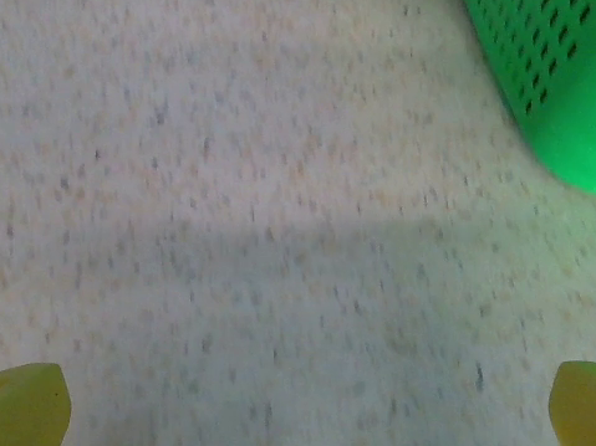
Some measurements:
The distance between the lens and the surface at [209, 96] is 19.8cm.
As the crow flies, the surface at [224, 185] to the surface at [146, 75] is 6.1cm.
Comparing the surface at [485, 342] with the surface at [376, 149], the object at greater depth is the surface at [376, 149].
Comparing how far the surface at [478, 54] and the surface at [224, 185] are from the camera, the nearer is the surface at [224, 185].
